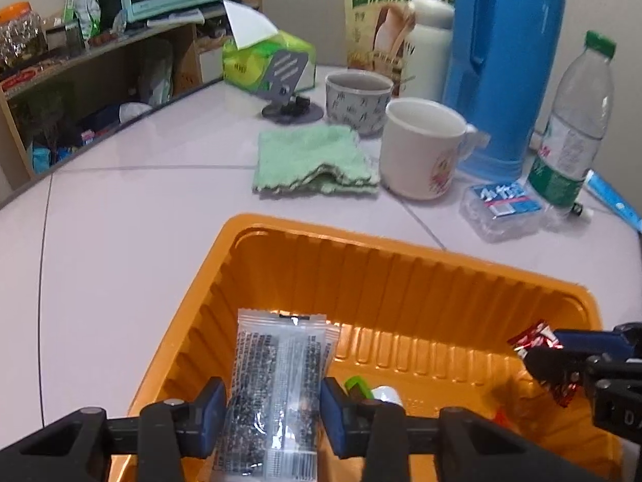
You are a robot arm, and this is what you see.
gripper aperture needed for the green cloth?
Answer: 4.5 inches
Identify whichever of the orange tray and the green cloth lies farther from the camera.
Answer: the green cloth
